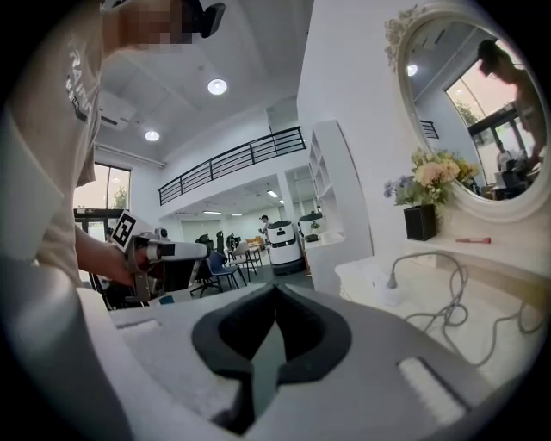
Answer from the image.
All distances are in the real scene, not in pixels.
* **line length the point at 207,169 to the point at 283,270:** 13.4 feet
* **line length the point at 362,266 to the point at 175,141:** 22.2 feet
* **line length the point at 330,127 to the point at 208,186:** 13.5 feet
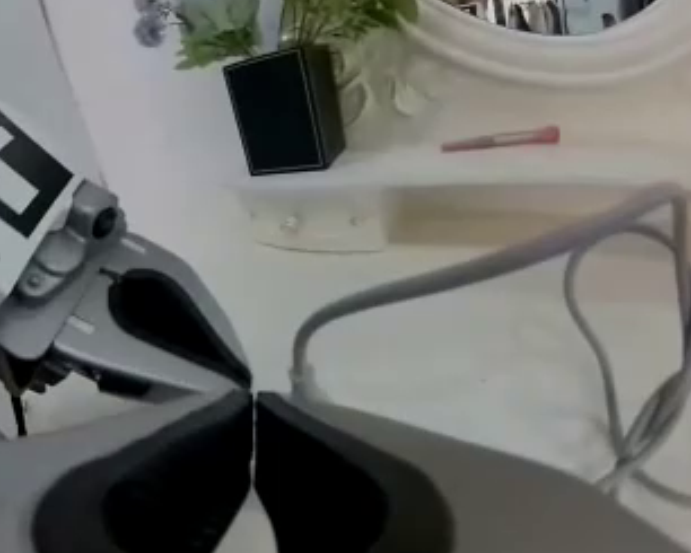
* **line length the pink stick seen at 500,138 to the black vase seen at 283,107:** 0.7 feet
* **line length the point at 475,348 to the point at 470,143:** 0.6 feet
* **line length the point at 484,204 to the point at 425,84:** 0.5 feet
